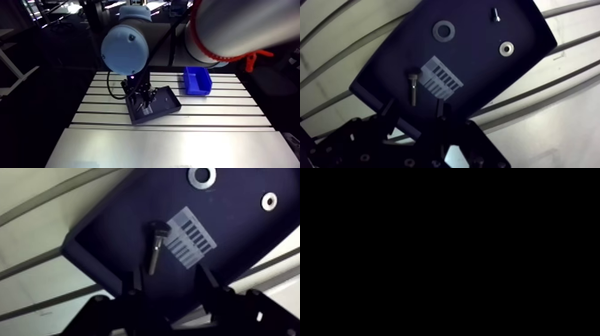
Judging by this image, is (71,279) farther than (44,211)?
Yes

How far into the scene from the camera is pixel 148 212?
7.42 inches

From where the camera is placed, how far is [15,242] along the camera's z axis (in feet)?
0.63

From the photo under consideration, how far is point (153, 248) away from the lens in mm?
194

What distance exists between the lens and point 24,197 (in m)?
0.17

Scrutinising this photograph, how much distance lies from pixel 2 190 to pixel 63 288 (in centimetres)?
11.2

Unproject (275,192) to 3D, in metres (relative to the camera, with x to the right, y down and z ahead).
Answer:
(0.118, -0.055, 0.193)

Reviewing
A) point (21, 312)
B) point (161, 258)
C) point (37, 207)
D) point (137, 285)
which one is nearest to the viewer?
point (137, 285)

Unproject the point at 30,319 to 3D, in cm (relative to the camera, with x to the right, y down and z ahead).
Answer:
(-13.6, 7.9, 23.9)

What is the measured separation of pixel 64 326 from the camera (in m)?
0.25

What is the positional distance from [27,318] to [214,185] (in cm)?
24.0

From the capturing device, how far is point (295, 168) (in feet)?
0.59

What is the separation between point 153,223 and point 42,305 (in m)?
0.15

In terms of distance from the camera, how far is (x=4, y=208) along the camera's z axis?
17.4 centimetres

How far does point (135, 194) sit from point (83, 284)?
0.10 metres

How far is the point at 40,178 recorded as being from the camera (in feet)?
0.55

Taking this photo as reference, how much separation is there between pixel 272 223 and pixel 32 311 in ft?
0.88

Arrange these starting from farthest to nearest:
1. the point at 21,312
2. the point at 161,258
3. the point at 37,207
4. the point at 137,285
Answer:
the point at 21,312 > the point at 161,258 > the point at 37,207 > the point at 137,285

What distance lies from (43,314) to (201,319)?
176mm

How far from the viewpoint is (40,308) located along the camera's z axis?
23.5cm

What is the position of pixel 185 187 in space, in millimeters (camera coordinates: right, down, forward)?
(29, -51, 182)

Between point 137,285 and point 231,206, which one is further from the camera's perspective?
point 231,206

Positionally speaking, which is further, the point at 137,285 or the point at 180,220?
the point at 180,220
